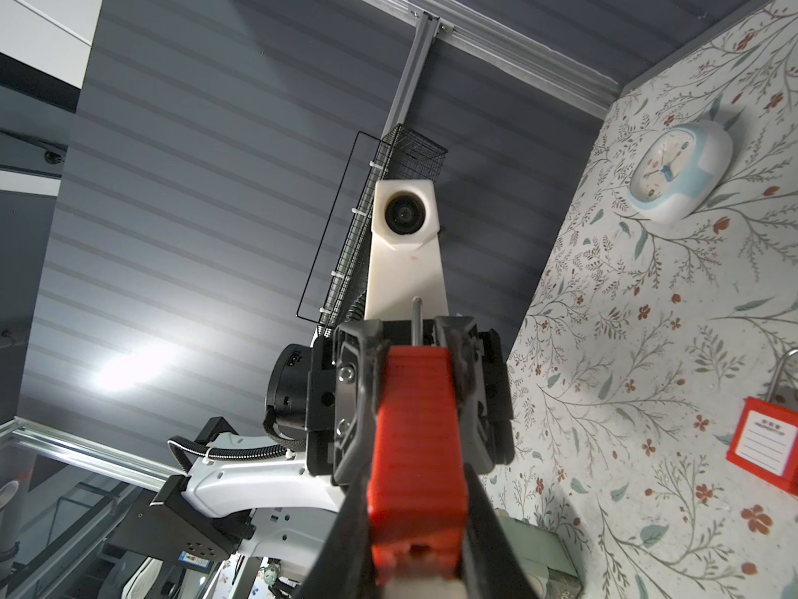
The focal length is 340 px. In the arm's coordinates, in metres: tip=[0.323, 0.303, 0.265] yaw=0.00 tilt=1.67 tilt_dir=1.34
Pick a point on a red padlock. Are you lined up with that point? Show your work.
Red padlock: at (412, 441)
Going straight down, the gripper lands: right of the image
Gap right in the image ~ 0.022 m, after correcting for the viewing angle (in raw pixels, the point is left of the landing spot)
Gap up in the image ~ -0.016 m
Image right, in the arm's axes = (cos(yaw), sin(yaw)) = (cos(0.00), sin(0.00)) = (1.000, 0.000)
Image up, in the arm's axes = (-sin(yaw), cos(yaw)) = (0.000, 1.000)
Move = gap right * image right + gap up * image up = 0.022 * (1.000, 0.000) + (-0.016) * (0.000, 1.000) = (0.022, -0.016) m
New position = tip + move = (0.323, 0.303) + (0.022, -0.016) = (0.345, 0.287) m
Length of the move = sqrt(0.022**2 + (-0.016)**2) = 0.027 m
Lined up (within 0.02 m)? 0.027 >= 0.02, so no
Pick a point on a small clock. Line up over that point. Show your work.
Small clock: at (677, 166)
Going straight down, the gripper lands: right of the image
Gap right in the image ~ 0.217 m, after correcting for the viewing angle (in raw pixels, the point is left of the landing spot)
Gap up in the image ~ 0.285 m
Image right, in the arm's axes = (cos(yaw), sin(yaw)) = (cos(0.00), sin(0.00)) = (1.000, 0.000)
Image up, in the arm's axes = (-sin(yaw), cos(yaw)) = (0.000, 1.000)
Move = gap right * image right + gap up * image up = 0.217 * (1.000, 0.000) + 0.285 * (0.000, 1.000) = (0.217, 0.285) m
New position = tip + move = (0.323, 0.303) + (0.217, 0.285) = (0.540, 0.588) m
Length of the move = sqrt(0.217**2 + 0.285**2) = 0.358 m
Lined up already (within 0.02 m)? 0.358 >= 0.02, so no
